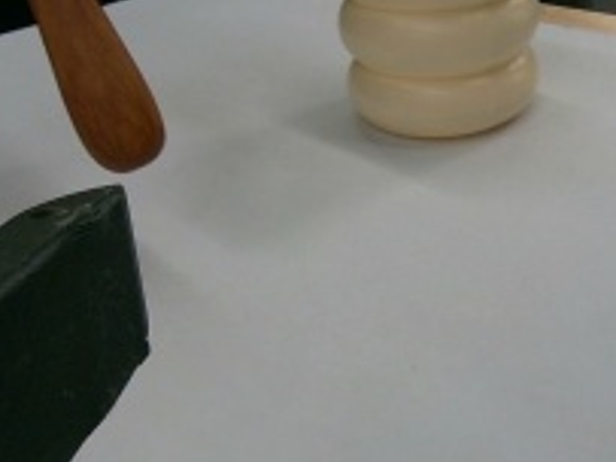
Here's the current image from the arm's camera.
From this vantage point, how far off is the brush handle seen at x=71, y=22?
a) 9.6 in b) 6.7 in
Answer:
a
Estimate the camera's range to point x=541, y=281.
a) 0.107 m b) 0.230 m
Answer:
b
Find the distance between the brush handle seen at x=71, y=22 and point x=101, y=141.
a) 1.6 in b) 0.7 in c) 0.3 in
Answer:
a
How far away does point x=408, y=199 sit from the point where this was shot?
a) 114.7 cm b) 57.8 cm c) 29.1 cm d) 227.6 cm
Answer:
c
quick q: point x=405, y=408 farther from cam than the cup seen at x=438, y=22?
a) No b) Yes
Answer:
a
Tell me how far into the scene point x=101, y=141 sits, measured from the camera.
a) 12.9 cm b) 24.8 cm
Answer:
b
